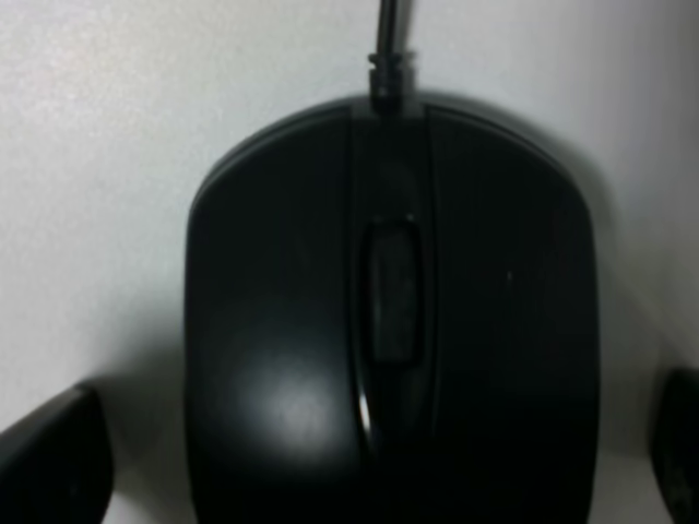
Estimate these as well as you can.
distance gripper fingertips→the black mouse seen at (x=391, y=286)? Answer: Around 40 millimetres to the black mouse seen at (x=391, y=286).
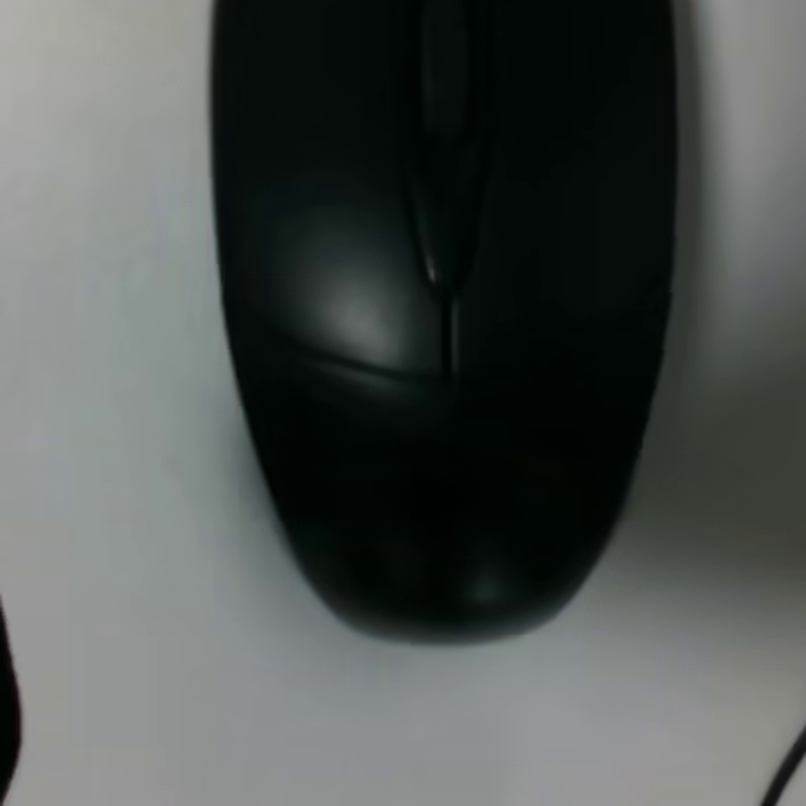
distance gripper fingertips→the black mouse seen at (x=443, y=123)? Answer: Around 62 millimetres to the black mouse seen at (x=443, y=123).
